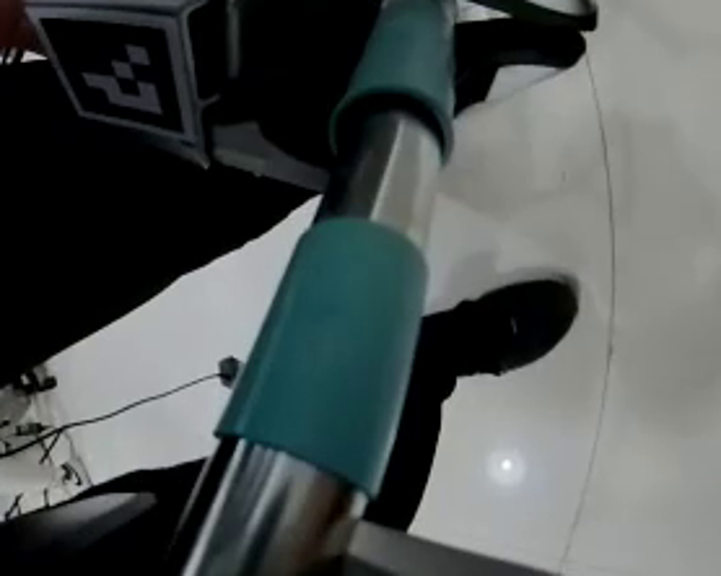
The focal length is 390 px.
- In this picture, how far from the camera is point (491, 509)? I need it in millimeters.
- 601 millimeters, roughly.
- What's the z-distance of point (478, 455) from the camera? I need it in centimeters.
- Its depth is about 60.5 centimeters.
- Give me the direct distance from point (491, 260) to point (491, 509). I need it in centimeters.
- Around 37.2 centimeters.
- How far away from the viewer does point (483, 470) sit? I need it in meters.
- It's about 0.602 meters away.
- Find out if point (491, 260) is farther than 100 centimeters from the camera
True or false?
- False.
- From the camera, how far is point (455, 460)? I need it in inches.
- 24.4 inches from the camera.
